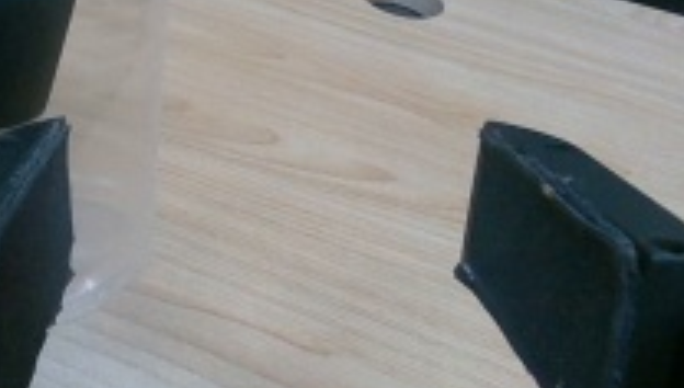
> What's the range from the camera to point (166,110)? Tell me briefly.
The camera sees point (166,110) at a depth of 30.1 centimeters.
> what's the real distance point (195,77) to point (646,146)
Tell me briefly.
The 3D distance between point (195,77) and point (646,146) comes to 21.2 centimeters.
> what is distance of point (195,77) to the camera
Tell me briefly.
Point (195,77) has a depth from the camera of 32.4 centimeters.
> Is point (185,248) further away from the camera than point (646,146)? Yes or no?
No
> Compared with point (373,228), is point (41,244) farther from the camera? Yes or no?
No
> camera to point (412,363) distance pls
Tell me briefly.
Point (412,363) lies at roughly 23.7 centimeters from the camera.
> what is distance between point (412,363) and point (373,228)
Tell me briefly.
A string stretched from point (412,363) to point (373,228) would measure 5.8 centimeters.
